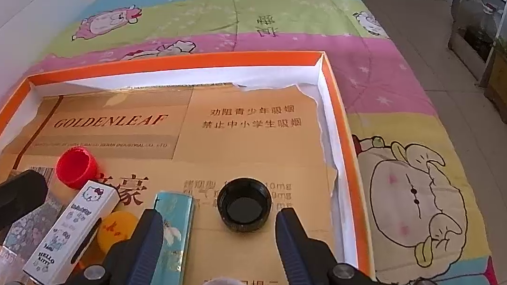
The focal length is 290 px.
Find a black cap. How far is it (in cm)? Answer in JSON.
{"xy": [244, 204], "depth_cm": 16.1}
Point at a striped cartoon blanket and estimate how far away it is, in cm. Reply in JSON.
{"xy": [253, 18], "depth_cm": 34.2}
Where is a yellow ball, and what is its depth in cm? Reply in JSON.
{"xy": [113, 230], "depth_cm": 15.3}
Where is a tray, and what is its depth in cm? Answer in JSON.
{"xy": [338, 113], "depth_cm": 17.5}
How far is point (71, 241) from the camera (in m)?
0.140
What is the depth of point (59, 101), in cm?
27.2
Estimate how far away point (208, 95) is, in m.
0.242
